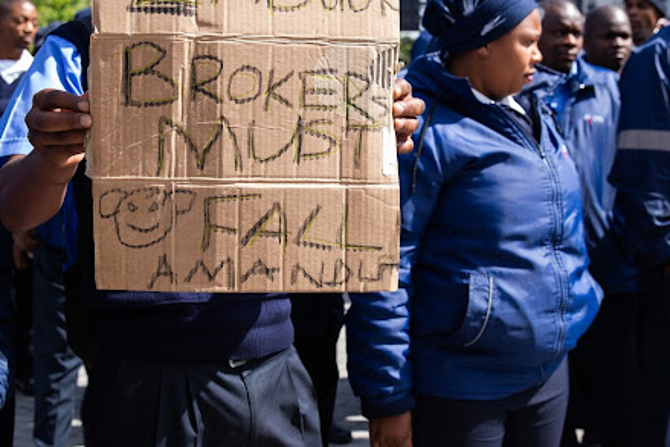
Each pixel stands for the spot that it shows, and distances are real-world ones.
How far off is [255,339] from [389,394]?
792 mm

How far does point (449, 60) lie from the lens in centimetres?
343

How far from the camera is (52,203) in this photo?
227 cm

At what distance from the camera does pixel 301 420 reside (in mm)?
2563

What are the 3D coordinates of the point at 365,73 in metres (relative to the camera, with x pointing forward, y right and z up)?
(2.15, 0.06, 0.31)

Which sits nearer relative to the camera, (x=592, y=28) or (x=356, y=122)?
(x=356, y=122)

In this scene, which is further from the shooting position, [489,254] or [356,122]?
[489,254]

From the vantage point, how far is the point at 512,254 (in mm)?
3156

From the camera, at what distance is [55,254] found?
5.24 metres

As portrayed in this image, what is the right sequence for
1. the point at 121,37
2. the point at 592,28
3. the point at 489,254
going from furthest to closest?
the point at 592,28
the point at 489,254
the point at 121,37

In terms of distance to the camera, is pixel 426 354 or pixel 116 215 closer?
pixel 116 215

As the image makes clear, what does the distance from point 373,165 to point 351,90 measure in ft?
0.52

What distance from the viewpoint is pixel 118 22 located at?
206 cm

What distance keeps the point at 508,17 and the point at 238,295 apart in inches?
54.6

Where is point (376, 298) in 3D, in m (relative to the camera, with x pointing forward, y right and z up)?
(3.13, 0.12, -0.22)

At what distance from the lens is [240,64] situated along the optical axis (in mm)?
2091

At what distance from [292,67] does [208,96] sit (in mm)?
178

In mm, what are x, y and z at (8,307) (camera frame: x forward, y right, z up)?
(2658, -811, -207)

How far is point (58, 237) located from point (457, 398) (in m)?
1.26

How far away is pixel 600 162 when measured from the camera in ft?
16.9

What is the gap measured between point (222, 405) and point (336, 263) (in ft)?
1.54

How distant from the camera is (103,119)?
2074 millimetres

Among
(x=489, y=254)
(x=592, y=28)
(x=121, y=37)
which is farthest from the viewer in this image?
(x=592, y=28)
